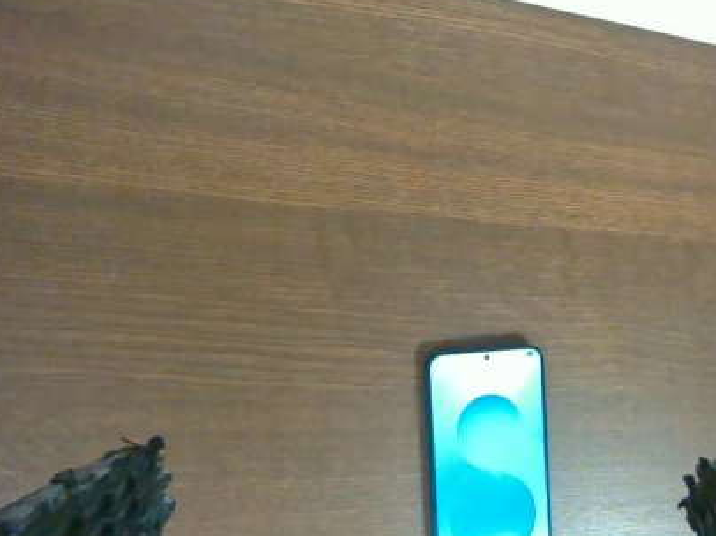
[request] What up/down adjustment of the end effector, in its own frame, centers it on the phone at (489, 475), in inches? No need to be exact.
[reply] down: 7
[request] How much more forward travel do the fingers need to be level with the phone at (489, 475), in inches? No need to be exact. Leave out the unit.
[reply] 7
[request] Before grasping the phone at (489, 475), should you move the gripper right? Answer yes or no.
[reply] yes
